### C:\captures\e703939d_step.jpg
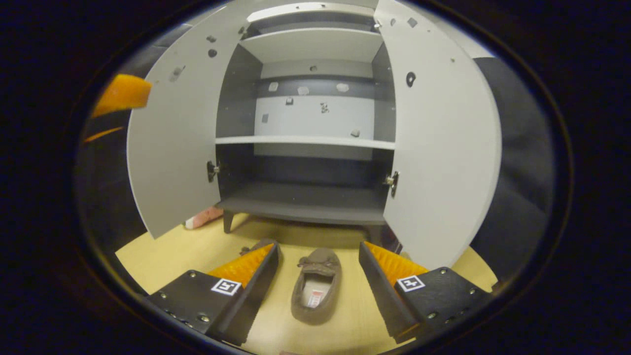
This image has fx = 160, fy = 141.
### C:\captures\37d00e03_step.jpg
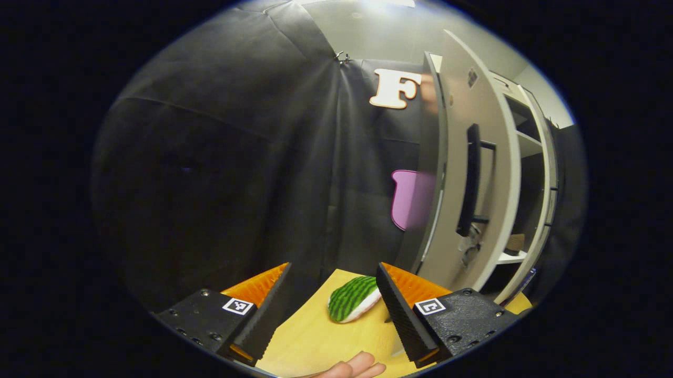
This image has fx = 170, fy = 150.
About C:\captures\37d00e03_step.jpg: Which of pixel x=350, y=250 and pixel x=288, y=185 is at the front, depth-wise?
pixel x=288, y=185
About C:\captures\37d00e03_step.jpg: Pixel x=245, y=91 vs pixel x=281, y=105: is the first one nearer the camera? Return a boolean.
true
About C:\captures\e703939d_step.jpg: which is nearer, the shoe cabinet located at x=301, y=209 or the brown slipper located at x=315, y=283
the brown slipper
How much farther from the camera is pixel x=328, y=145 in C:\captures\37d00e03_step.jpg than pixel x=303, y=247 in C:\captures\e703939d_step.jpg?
27.4 cm
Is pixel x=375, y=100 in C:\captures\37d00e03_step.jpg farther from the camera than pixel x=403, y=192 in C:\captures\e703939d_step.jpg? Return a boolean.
true
